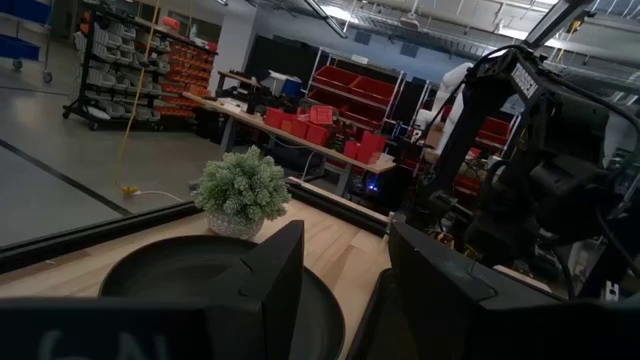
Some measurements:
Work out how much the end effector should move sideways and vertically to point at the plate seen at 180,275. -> 183 mm left / 184 mm down.
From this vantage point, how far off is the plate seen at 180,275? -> 391 mm.
